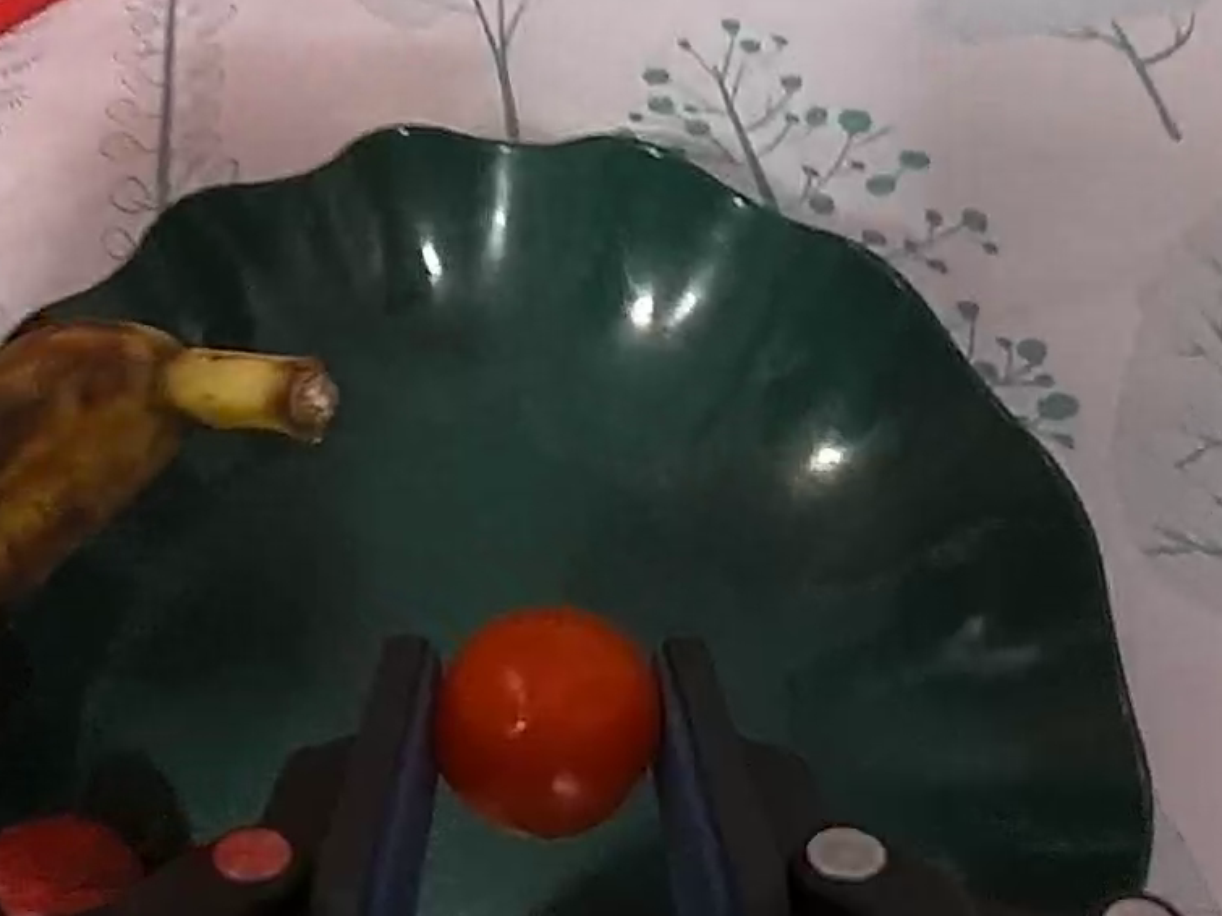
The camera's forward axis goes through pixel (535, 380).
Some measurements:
Q: Estimate the offset from the camera to the banana in centimetres, expressed along x right, y up, z backward.
A: (-8.0, -0.7, -13.9)
